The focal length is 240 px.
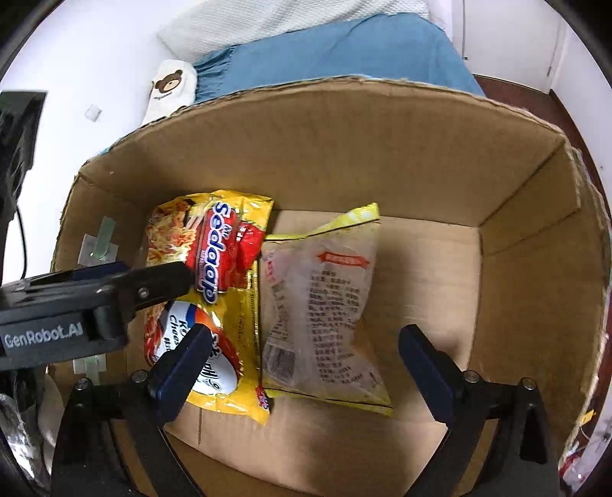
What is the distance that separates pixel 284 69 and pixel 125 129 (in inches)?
41.68

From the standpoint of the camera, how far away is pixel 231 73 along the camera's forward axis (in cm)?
102.3

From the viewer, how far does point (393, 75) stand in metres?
0.627

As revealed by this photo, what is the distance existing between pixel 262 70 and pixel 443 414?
53.92 inches

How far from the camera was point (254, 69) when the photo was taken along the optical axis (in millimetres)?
950

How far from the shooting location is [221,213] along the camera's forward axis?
16.6 cm

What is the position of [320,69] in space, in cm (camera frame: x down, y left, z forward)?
(-81.6, -7.0, 77.8)

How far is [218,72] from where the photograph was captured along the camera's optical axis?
1087 mm

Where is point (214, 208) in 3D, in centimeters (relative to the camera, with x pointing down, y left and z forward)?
(-3.7, 6.8, 16.6)

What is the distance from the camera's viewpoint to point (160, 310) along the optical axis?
0.532ft

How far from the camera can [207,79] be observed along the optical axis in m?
1.106

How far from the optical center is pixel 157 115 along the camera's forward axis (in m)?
1.031

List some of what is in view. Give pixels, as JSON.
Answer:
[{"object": "cardboard box", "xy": [516, 161]}, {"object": "clear snack bag", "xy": [325, 306]}]
